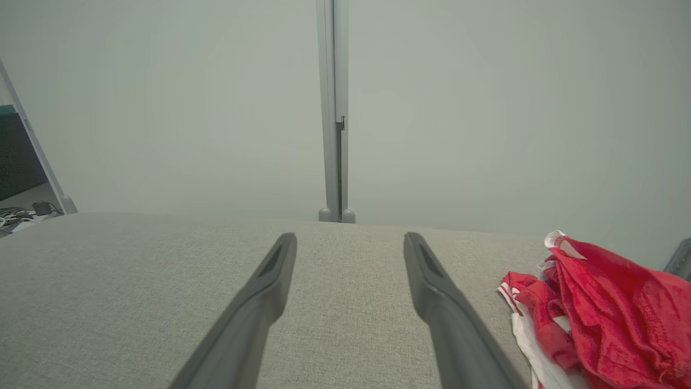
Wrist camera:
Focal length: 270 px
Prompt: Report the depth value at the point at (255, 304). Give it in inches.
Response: Roughly 2.9 inches.

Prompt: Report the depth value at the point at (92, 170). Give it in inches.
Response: Roughly 34.5 inches.

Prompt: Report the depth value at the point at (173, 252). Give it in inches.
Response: Roughly 14.9 inches.

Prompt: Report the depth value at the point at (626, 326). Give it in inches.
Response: Roughly 6.9 inches.

